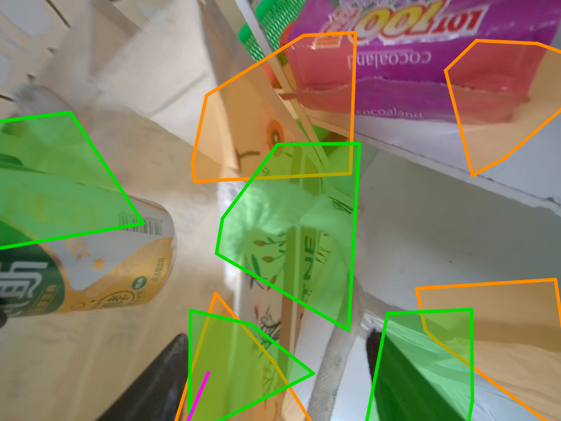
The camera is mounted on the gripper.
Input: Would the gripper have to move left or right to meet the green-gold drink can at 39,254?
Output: left
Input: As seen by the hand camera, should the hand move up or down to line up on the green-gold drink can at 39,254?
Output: up
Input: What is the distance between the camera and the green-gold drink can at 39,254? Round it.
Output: 11 centimetres
